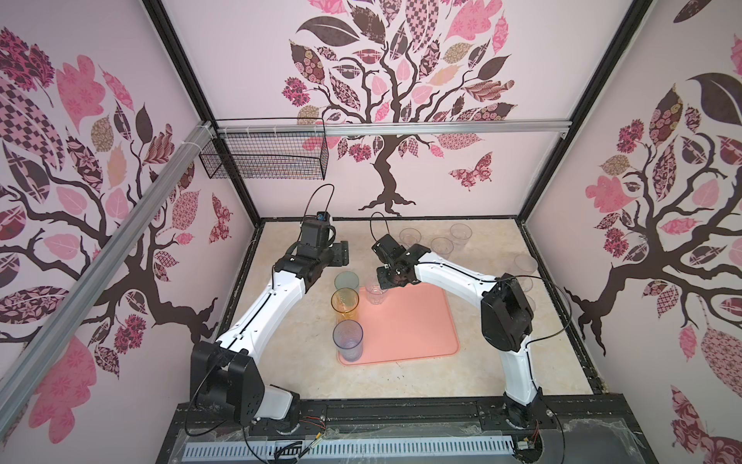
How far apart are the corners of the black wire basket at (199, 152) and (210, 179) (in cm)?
8.2
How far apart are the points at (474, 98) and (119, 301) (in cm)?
108.8
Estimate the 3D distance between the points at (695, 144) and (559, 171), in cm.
45.1
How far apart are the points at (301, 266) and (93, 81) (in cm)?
54.8
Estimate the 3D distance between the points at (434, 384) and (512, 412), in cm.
21.5
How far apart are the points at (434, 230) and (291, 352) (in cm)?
71.9
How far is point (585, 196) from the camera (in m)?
0.908
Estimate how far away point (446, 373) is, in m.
0.838
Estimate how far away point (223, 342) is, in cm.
43.5
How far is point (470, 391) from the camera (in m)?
0.808
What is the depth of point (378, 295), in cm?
97.5
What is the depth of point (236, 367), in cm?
40.5
